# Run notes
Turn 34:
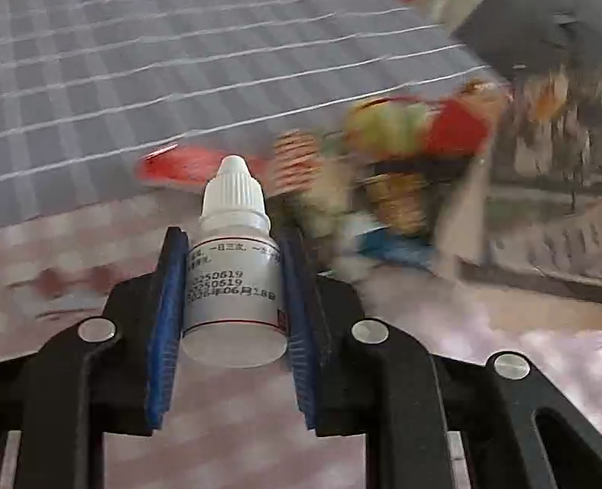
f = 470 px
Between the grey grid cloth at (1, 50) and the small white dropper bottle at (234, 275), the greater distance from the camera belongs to the grey grid cloth.
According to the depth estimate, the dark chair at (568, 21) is 26 inches from the camera.
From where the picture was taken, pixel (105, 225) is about 9 inches away.
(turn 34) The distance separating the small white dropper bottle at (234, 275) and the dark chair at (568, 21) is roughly 32 inches.
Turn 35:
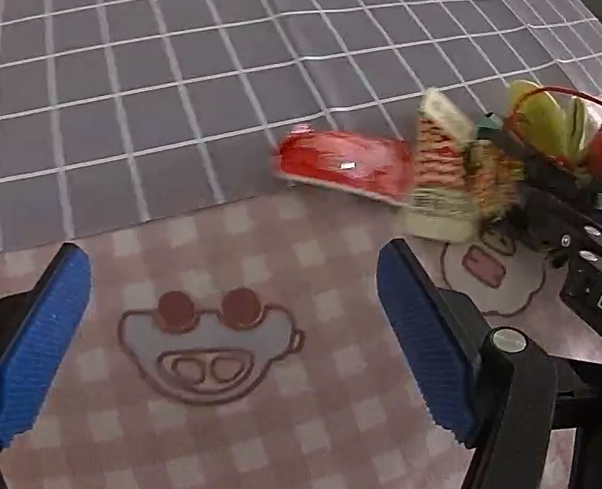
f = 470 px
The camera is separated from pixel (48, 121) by 8 inches.
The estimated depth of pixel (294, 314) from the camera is 8 inches.
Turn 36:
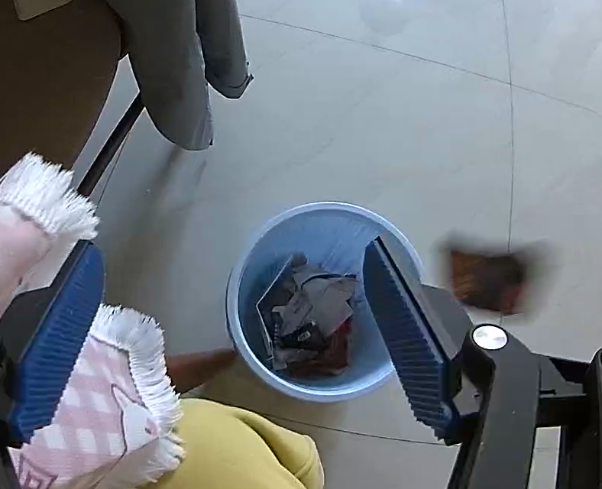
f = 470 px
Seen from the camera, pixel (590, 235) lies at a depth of 36 inches.
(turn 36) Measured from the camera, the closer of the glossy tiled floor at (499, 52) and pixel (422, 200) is pixel (422, 200).
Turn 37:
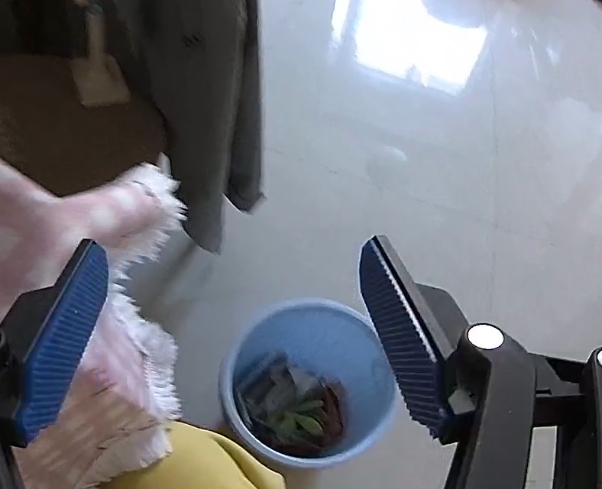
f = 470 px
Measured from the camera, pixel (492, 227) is 46 inches away.
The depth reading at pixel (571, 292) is 43 inches.
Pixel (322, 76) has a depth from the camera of 55 inches.
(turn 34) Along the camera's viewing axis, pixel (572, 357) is 10 inches out.
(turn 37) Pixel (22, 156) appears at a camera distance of 21 inches.
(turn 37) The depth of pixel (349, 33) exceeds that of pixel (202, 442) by 49 inches.
